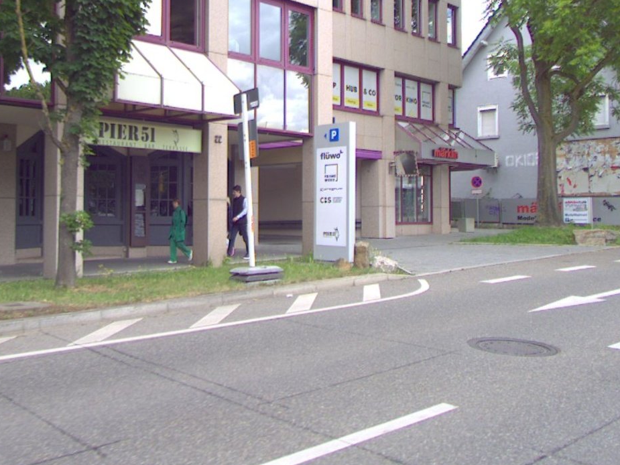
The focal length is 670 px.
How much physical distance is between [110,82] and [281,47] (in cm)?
780

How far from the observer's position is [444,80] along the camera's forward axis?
28.1 meters

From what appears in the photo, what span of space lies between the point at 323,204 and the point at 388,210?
1052cm

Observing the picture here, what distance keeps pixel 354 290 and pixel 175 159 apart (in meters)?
8.83

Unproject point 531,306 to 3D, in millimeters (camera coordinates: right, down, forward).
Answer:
(2778, 897, 9313)

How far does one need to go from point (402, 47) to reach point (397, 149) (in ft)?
13.2

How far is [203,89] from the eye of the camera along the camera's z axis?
43.1 ft

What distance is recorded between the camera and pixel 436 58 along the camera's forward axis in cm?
2761

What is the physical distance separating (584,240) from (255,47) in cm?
1216

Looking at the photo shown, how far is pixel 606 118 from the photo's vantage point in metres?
33.1

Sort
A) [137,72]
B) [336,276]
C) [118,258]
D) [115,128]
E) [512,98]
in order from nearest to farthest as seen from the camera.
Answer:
1. [336,276]
2. [137,72]
3. [115,128]
4. [118,258]
5. [512,98]

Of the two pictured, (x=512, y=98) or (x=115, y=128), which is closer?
(x=115, y=128)

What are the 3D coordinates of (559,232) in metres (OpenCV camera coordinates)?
(7.81, -0.04, 23.26)

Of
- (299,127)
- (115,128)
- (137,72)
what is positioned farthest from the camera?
(299,127)

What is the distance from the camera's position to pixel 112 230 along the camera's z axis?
16.9 meters

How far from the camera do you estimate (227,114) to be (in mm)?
14252

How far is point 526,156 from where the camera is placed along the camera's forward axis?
35.4m

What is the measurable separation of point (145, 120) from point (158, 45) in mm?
2020

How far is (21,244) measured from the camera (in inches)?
586

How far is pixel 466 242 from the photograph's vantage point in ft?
73.0

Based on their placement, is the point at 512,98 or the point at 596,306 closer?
the point at 596,306

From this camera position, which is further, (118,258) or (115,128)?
(118,258)

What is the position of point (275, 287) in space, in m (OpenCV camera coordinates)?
(-0.54, 0.79, 10.04)
